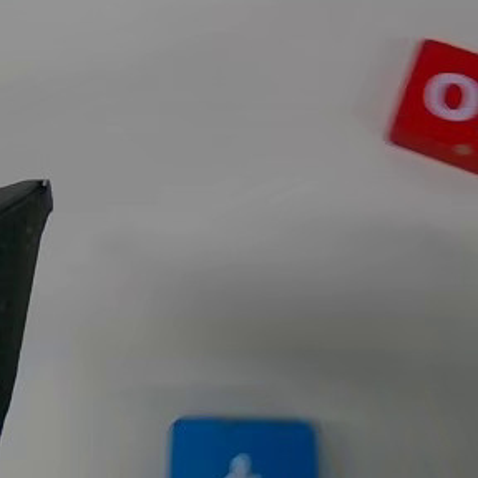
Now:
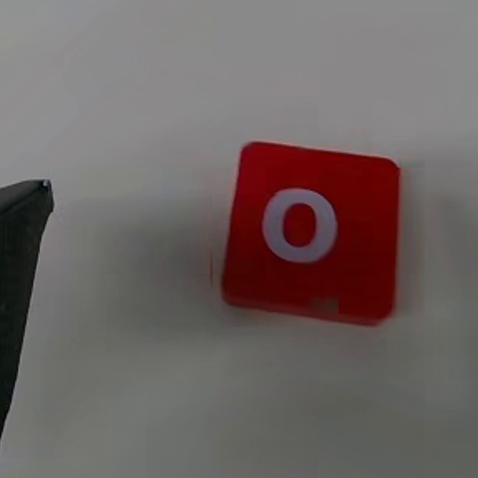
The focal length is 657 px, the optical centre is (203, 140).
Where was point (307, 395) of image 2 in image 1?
[419, 244]
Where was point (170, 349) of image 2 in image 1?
[323, 188]
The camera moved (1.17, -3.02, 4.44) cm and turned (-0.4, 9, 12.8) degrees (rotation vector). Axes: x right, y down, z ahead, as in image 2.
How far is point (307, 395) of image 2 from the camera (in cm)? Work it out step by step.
In image 1: (419, 244)
Lens distortion: small
With the camera's turn undone = (419, 244) rotated by (0.4, -9, -12.8) degrees = (326, 198)
Shift in y = 198 - 395 = -197 px
Pixels from centre = 198 - 140 = 58 px
Depth = (focal length · move down - pixels from centre · move ahead) / shift = (657 · (-3.02) - 58 · 4.44) / (-197) = (-1984.14 - 257.52) / (-197) = -2241.66 / (-197) = 11.4 cm
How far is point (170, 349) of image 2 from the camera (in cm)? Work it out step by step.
In image 1: (323, 188)
Lens distortion: small
With the camera's turn undone = (323, 188) rotated by (0.4, -9, -12.8) degrees = (226, 167)
Shift in y = 167 - 349 = -182 px
Pixels from centre = 167 - 140 = 27 px
Depth = (focal length · move down - pixels from centre · move ahead) / shift = (657 · (-3.02) - 27 · 4.44) / (-182) = (-1984.14 - 119.88) / (-182) = -2104.02 / (-182) = 11.6 cm
